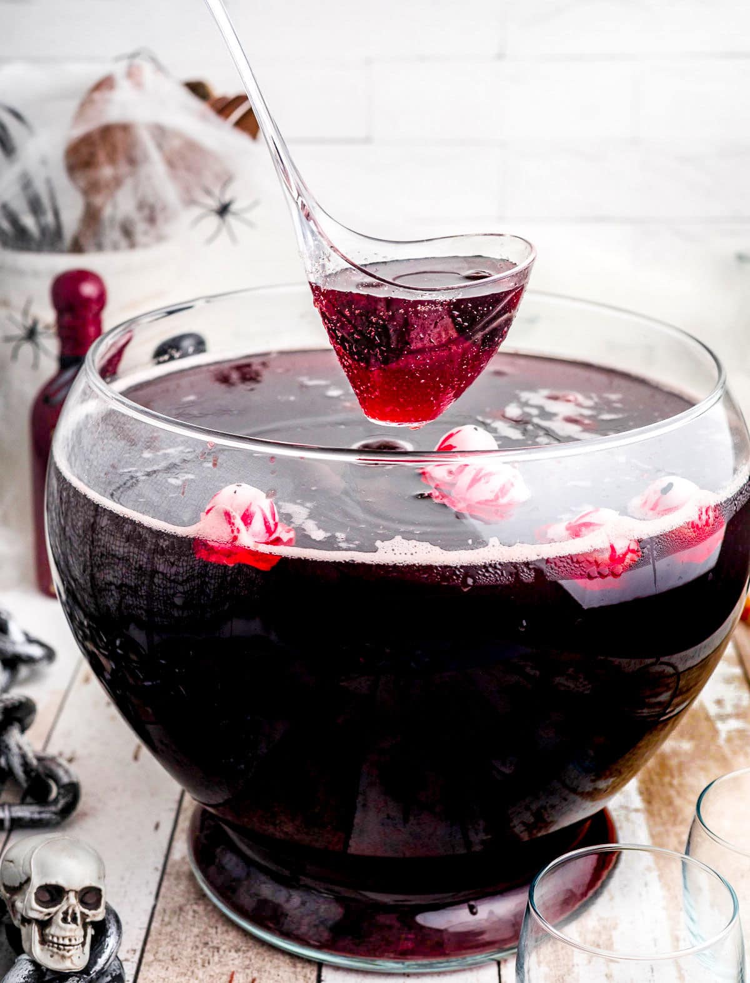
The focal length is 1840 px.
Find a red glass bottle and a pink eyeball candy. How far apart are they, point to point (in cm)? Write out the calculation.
Red glass bottle: at (49, 402), depth ≈ 97.0 cm
Pink eyeball candy: at (475, 478), depth ≈ 62.8 cm
Offset across the image ≈ 21.0 cm
Depth offset = 97.0 - 62.8 = 34.2 cm
Distance = √(offset across the image² + depth offset²) = √(21.0² + 34.2²) = 40.1 cm
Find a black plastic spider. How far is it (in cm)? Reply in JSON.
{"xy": [223, 212], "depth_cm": 107.3}
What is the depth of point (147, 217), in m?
1.056
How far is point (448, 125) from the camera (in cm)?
108.7
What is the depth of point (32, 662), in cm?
88.3
